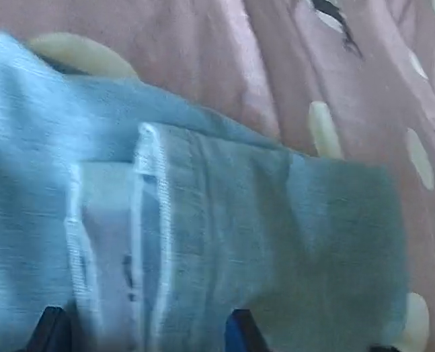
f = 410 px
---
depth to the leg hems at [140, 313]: 11 cm
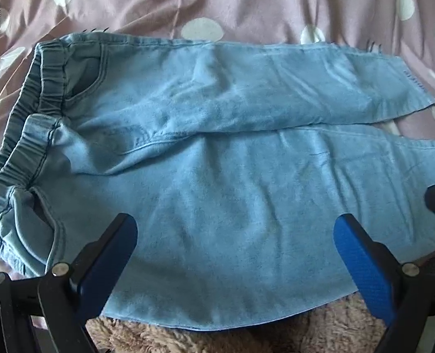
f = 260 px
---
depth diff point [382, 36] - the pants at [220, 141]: 15 cm
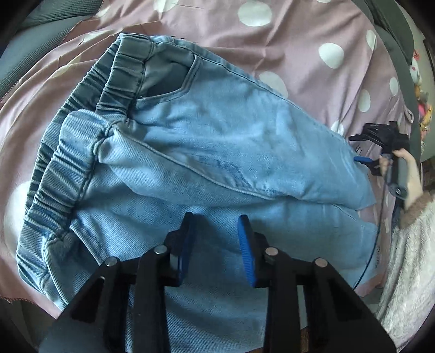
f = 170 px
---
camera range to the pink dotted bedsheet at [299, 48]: 25 cm
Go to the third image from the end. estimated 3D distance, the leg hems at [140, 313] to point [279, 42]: 24 cm
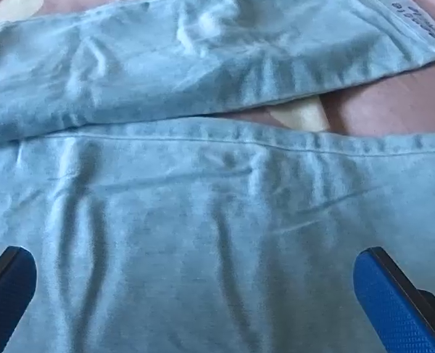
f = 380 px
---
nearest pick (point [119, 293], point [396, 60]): Point [119, 293]
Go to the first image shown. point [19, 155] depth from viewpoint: 11 cm
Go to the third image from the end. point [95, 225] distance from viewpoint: 19 cm
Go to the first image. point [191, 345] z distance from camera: 12 cm
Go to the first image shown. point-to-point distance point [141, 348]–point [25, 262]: 4 cm
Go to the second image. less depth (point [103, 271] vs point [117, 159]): Point [103, 271]
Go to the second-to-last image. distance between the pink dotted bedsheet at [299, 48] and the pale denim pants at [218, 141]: 32 cm
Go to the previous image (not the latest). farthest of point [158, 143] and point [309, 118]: Point [309, 118]
